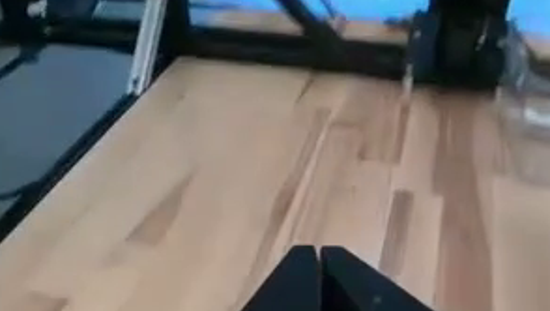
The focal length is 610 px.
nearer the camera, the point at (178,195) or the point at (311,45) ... The point at (178,195)
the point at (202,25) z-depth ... 0.864 meters
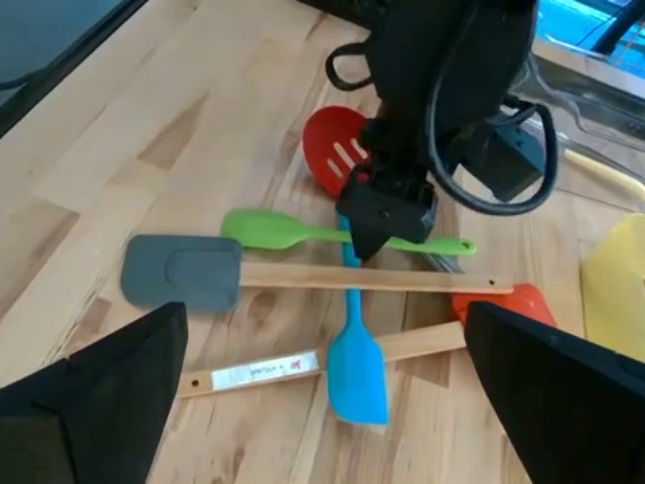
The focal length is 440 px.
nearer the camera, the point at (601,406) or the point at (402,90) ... The point at (601,406)
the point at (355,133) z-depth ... 0.408 meters
